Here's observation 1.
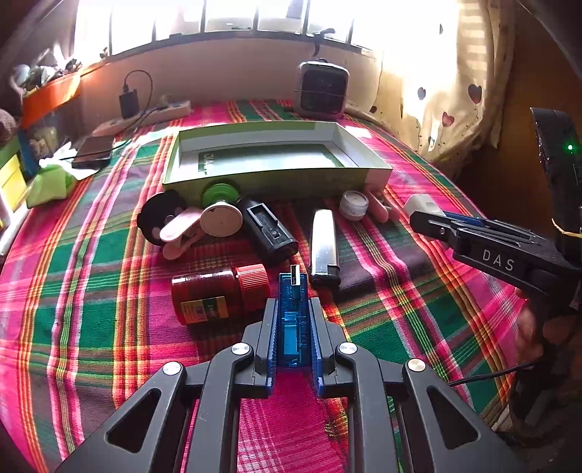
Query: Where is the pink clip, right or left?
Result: left
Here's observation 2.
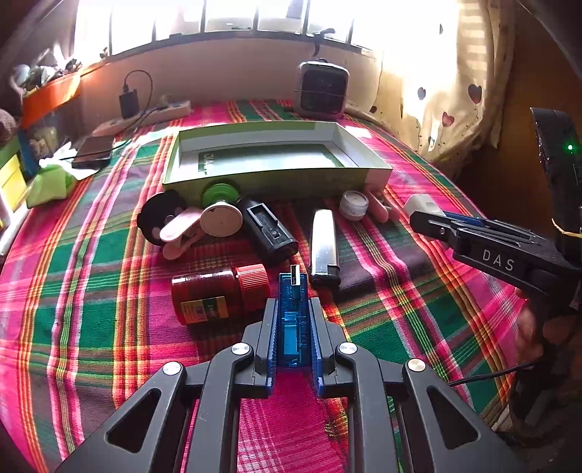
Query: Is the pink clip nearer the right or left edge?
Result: left
